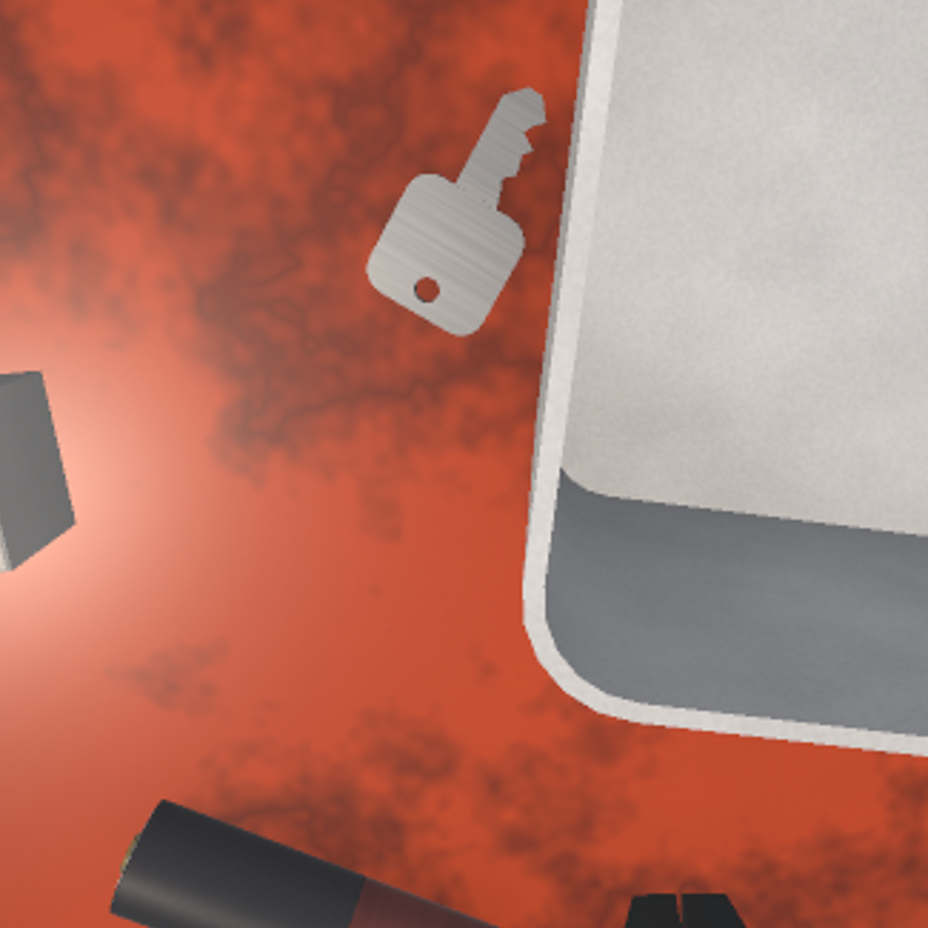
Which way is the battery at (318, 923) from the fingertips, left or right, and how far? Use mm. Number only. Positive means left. 58
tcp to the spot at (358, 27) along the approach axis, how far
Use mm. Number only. 65
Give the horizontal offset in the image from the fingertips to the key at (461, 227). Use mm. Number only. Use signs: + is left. 31
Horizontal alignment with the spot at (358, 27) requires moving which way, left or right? left
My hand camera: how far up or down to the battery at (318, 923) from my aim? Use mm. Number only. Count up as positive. -33
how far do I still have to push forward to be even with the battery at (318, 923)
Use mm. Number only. 45
